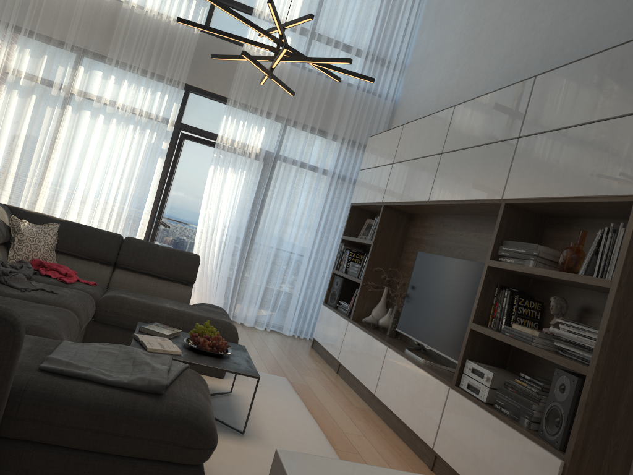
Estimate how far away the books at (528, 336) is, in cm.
294.1
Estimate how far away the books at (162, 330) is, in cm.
333.1
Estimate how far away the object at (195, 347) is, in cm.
323.9
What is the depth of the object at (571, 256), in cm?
283.6
